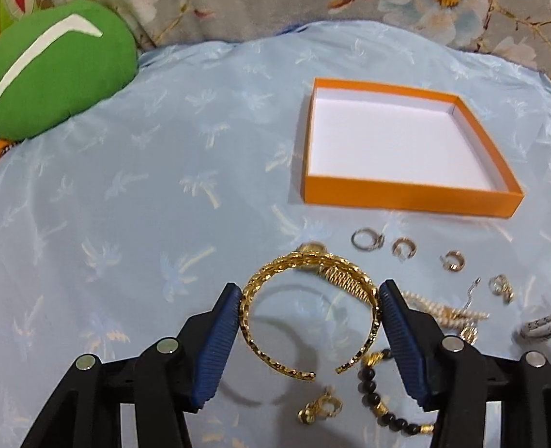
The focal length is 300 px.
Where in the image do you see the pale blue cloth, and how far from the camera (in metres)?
[114, 209], 0.252 metres

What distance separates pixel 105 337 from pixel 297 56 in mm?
464

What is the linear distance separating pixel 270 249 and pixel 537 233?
0.257 meters

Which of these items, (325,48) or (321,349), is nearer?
(321,349)

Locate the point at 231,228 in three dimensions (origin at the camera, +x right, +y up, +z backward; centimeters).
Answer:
(-3.5, -0.4, -23.3)

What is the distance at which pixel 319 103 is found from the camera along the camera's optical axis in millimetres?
361

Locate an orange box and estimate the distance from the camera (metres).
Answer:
(410, 197), 0.223 metres

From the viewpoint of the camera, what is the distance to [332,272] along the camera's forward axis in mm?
199

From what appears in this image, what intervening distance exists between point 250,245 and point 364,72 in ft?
1.119

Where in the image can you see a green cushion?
(52, 69)

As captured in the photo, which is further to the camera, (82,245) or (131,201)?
(131,201)

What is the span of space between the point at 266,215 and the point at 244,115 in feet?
0.537

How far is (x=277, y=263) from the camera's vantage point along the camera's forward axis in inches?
5.33

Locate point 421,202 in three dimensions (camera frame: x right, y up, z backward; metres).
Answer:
(0.120, 0.017, -0.225)

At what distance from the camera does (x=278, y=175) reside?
0.273 m

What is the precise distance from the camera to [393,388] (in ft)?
0.477

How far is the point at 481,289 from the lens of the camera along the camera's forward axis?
0.592ft

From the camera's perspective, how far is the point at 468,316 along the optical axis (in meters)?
0.157

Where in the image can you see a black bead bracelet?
(375,401)

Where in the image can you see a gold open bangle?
(255,331)

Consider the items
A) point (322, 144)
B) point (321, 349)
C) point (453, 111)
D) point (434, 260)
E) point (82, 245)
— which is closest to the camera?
point (321, 349)

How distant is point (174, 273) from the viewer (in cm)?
20.7
